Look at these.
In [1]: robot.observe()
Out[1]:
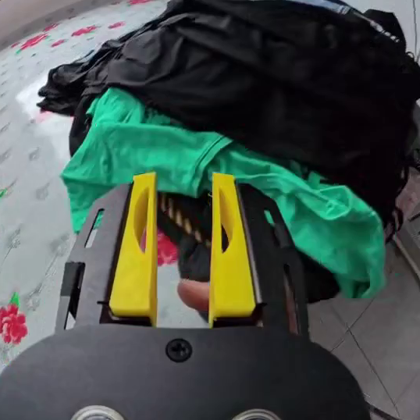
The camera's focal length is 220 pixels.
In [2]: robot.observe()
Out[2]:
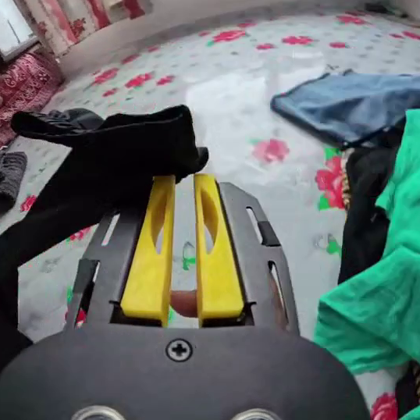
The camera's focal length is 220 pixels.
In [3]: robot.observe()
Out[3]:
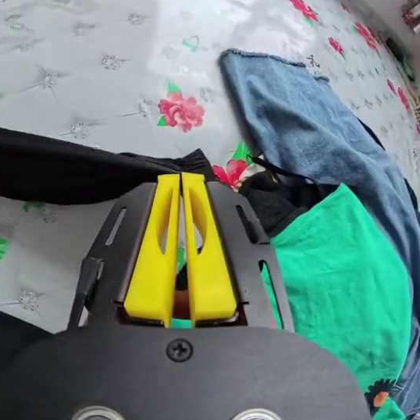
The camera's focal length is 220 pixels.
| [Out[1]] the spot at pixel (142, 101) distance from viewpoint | 0.36 m. |
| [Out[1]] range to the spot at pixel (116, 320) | 0.06 m. |
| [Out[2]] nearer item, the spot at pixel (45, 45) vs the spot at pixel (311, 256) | The spot at pixel (311, 256). |
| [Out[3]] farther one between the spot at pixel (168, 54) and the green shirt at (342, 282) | The spot at pixel (168, 54). |
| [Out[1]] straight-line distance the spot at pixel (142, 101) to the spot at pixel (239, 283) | 0.39 m. |
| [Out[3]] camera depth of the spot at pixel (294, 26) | 0.57 m. |
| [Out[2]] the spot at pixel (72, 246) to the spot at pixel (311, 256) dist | 0.55 m. |
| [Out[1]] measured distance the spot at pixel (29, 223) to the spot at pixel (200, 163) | 0.41 m. |
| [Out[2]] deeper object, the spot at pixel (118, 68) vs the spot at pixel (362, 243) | The spot at pixel (118, 68). |
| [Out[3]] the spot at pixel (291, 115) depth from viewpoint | 0.40 m. |
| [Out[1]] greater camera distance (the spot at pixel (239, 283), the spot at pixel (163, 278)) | The spot at pixel (163, 278). |
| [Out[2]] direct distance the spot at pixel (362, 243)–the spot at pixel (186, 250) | 0.31 m. |
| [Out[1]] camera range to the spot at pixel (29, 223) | 0.39 m. |
